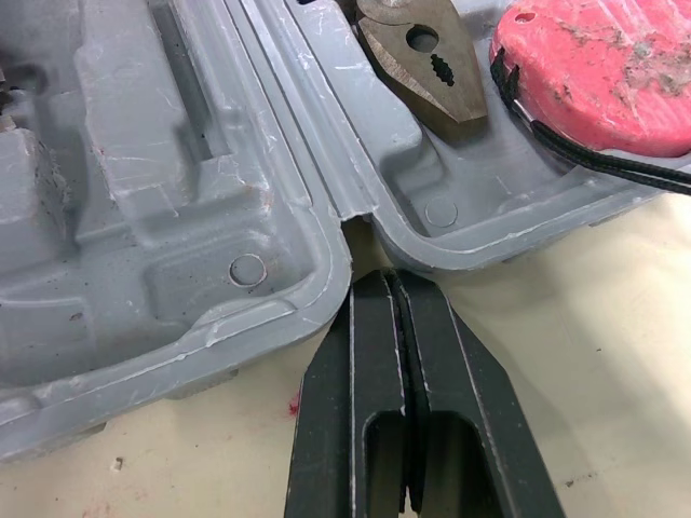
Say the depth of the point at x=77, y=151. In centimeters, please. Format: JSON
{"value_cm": 9.7}
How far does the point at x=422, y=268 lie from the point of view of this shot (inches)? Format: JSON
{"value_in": 3.5}
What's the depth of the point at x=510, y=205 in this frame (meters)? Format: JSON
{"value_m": 0.102}
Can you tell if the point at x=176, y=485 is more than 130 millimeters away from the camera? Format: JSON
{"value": false}
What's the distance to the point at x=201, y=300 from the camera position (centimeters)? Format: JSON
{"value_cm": 9.0}
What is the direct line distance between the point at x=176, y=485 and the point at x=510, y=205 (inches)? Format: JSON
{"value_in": 3.7}
